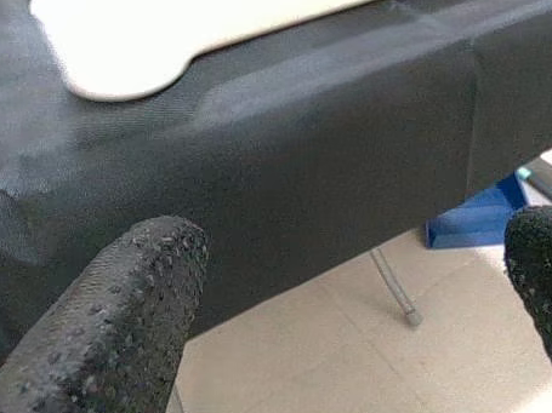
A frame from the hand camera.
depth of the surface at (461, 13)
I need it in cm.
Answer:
27.5
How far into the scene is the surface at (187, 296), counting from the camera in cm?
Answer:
9.1
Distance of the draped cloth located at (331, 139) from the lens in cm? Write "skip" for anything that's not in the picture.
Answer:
23.8
